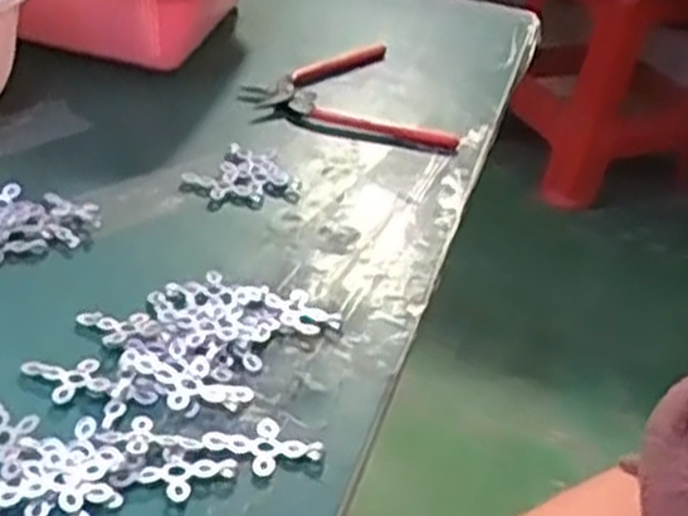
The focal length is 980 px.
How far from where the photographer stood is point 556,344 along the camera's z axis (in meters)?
1.618

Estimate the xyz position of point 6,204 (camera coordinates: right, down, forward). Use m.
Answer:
(-0.179, -0.028, 0.513)

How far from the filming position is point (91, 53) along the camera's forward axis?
25.33 inches

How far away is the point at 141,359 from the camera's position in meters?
0.431

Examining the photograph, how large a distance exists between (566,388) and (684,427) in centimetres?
126.0

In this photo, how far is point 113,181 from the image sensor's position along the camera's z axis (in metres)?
0.559

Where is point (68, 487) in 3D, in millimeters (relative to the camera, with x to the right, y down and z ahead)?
(-105, 87, 369)

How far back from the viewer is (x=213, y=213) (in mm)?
539

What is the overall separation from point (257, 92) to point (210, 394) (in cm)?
28.9

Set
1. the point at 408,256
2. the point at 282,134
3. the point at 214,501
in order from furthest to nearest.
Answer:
the point at 282,134 → the point at 408,256 → the point at 214,501

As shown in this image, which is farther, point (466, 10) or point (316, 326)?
point (466, 10)

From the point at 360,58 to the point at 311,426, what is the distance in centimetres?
36.4

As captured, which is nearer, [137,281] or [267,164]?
[137,281]

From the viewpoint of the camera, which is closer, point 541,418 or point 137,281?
point 137,281

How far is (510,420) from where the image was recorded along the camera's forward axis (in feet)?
4.969

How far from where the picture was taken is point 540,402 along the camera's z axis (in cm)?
153.5

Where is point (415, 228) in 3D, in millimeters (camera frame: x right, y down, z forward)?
(40, -17, 556)

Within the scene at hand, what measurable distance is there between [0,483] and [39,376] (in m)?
0.064

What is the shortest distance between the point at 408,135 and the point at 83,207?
0.224m

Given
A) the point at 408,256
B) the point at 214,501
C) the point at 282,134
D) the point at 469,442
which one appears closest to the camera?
the point at 214,501

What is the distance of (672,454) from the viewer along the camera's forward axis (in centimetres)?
30.8

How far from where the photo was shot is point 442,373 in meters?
1.548

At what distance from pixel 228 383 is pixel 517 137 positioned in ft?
4.920
